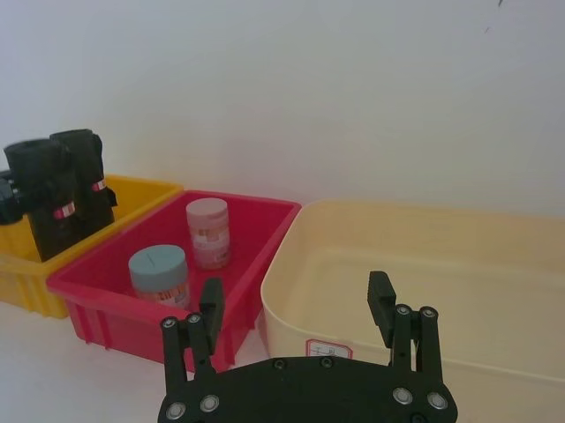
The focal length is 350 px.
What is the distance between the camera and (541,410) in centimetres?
19.9

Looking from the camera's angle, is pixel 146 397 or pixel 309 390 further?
pixel 146 397

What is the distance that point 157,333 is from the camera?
0.950 feet

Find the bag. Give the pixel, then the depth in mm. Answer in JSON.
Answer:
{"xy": [54, 207], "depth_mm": 367}

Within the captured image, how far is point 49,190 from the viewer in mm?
357

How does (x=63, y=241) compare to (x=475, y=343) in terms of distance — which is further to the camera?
(x=63, y=241)

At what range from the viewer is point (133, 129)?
1.877 feet

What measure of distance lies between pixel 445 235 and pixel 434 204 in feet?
0.182

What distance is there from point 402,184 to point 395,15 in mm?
210

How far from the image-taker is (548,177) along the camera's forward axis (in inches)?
16.72

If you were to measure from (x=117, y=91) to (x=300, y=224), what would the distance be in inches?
14.84

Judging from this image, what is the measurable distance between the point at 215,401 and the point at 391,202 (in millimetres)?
432

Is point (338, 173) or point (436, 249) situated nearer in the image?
point (436, 249)

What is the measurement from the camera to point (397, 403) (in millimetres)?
100

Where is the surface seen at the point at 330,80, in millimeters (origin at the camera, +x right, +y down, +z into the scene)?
(62, -171, 451)

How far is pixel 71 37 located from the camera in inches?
21.10

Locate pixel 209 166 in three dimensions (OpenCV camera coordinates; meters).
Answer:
(-0.118, -0.072, 0.561)

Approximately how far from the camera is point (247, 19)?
45.1 cm
